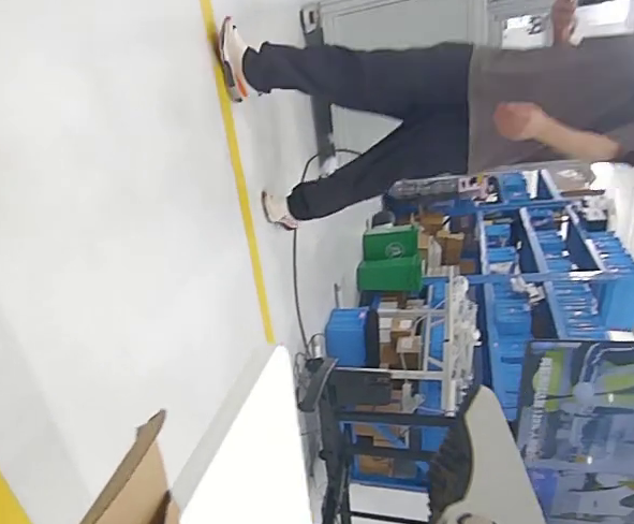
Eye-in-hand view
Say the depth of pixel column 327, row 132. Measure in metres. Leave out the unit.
3.338
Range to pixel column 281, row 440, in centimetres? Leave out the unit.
36.3
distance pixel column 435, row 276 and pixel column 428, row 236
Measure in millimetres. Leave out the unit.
621
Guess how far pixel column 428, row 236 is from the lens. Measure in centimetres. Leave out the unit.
509.7
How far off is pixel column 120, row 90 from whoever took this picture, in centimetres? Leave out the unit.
123.7
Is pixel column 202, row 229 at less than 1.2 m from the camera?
no
